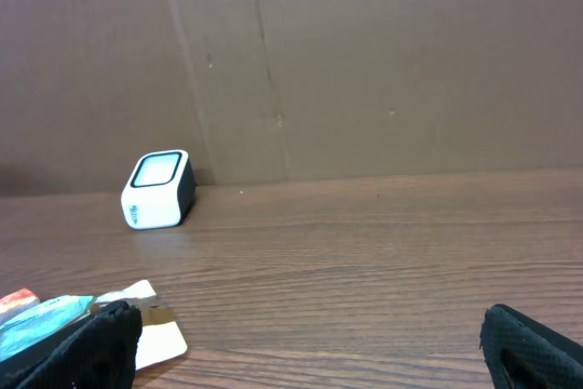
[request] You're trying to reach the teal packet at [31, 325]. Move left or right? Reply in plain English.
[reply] The lateral correction needed for the teal packet at [31, 325] is to the left.
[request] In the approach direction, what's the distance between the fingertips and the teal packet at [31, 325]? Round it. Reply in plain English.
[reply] Along the gripper's pointing direction, the teal packet at [31, 325] lies ahead of the fingertips by 16 centimeters.
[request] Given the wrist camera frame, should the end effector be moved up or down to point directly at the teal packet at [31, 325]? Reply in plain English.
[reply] In the gripper's camera frame, the direction toward the teal packet at [31, 325] is down.
